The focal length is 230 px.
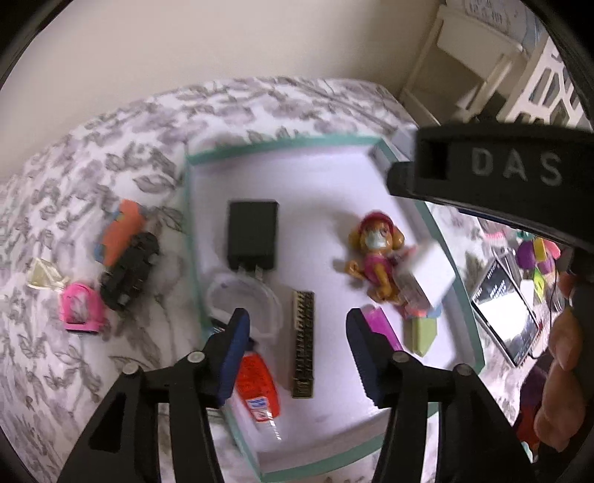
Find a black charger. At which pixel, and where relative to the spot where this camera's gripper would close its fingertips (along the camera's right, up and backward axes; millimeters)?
(253, 234), offset (-32, 50, -38)

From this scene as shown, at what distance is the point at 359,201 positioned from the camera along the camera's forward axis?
0.235m

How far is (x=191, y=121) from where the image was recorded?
259 mm

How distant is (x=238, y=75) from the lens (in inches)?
12.56

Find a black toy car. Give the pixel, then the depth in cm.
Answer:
[128,271], 15.2 cm

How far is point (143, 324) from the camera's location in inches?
6.30

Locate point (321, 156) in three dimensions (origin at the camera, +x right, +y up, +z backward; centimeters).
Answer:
(3.0, 11.7, -25.2)

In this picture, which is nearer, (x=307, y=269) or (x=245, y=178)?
(x=307, y=269)

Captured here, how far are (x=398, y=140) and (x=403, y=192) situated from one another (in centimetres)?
24.8

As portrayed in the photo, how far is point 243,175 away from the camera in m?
0.227

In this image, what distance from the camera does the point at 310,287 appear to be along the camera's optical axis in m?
0.191

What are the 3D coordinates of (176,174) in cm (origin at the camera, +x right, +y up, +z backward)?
(-13.6, 9.2, -22.2)

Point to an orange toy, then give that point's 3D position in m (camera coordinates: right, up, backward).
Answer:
(119, 230), at (-0.167, 0.023, -0.168)

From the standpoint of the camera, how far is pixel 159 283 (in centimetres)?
17.6

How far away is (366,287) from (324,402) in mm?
106

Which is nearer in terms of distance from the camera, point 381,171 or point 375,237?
point 375,237

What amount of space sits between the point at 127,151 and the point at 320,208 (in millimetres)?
278

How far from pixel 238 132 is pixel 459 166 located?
0.920ft

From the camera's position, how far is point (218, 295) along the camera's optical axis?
171 mm

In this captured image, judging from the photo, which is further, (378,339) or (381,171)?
(381,171)

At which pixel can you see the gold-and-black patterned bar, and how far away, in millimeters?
[303,342], 154 millimeters
